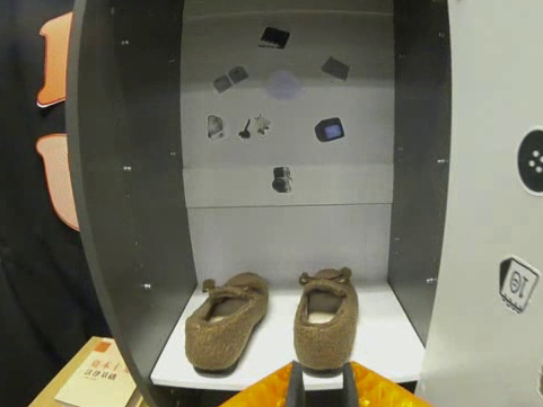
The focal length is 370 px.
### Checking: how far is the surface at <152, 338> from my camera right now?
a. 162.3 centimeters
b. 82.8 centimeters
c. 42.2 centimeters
c. 42.2 centimeters

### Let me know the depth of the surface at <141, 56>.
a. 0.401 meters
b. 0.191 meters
a. 0.401 meters

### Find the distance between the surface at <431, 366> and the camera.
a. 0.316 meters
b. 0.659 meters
a. 0.316 meters

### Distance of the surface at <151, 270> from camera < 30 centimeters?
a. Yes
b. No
b. No

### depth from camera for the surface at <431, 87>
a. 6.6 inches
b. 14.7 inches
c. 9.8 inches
b. 14.7 inches

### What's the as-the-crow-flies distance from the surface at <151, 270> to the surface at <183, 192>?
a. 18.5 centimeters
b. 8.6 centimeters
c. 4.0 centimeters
a. 18.5 centimeters

